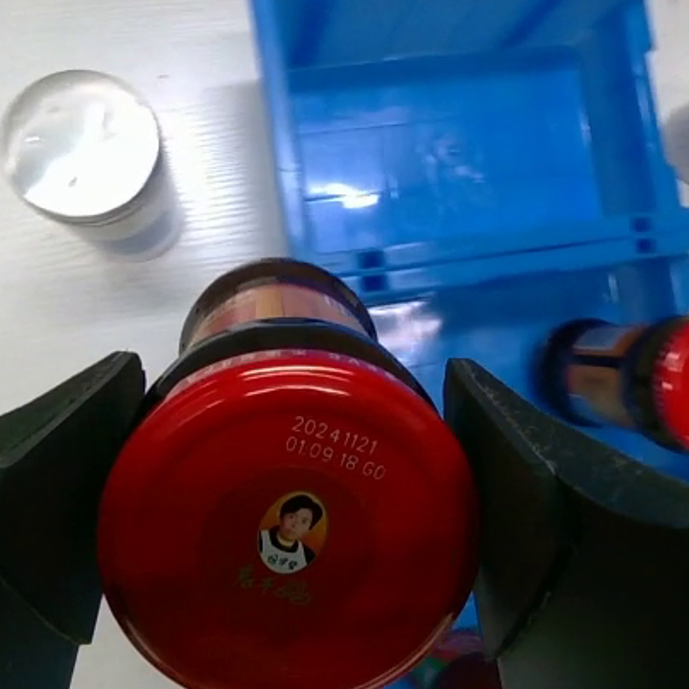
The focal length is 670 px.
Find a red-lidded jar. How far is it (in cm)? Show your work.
Pixel: (289, 515)
Endpoints: (144, 422), (469, 589)
Size in pixels = sqrt((469 - 144)^2 + (589 - 422)^2) = 365 px
Actual size: about 5.9 cm
Distance from the camera = focal length * actual size / size in pixels = 670 * 5.9 / 365 = 10.8 cm
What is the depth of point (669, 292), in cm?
38.6
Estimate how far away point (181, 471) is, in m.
0.103
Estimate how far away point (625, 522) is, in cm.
6.3
